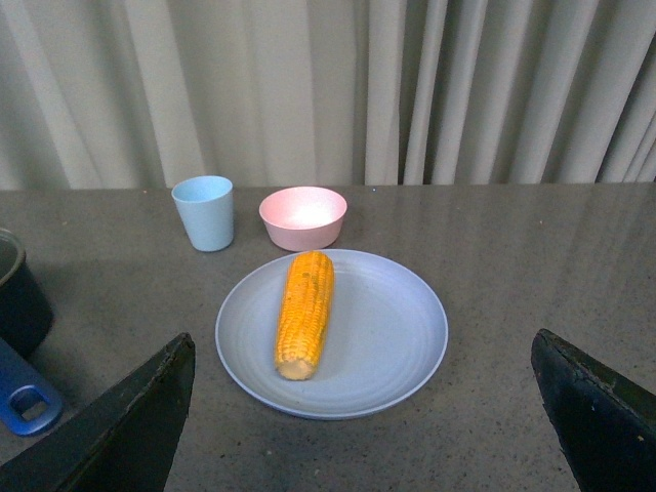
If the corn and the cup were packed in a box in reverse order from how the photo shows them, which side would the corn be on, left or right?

Left

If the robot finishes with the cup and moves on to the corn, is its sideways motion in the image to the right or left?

Right

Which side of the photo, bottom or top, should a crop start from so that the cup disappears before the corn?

Top

